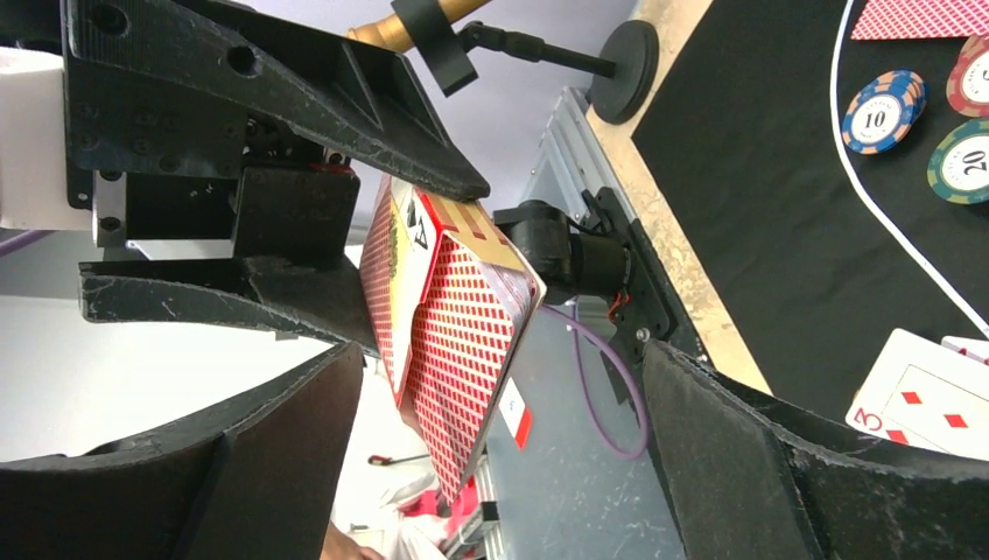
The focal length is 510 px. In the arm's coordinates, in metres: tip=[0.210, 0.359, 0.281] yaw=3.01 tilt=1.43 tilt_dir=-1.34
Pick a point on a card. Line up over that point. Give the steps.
Card: pixel (921, 403)
Where the gripper would land: (497, 376)
Error right in the image ≈ -0.031 m, after correcting for the viewing angle (in raw pixels, the point is right of the landing spot)
Error up in the image ≈ 0.010 m, after correcting for the viewing angle (in raw pixels, the point is below the landing spot)
Image right, in the arm's axes = (cos(yaw), sin(yaw)) = (cos(3.01), sin(3.01)) = (-0.991, 0.131)
Image up, in the arm's axes = (-sin(yaw), cos(yaw)) = (-0.131, -0.991)
Move = error right * image right + error up * image up = -0.031 * (-0.991, 0.131) + 0.010 * (-0.131, -0.991) = (0.029, -0.014) m
Goal = tip + move = (0.210, 0.359) + (0.029, -0.014) = (0.239, 0.345) m
Distance to move = sqrt(0.029^2 + (-0.014)^2) = 0.032 m
Lined up already (within 0.02 m)? 0.032 >= 0.02, so no
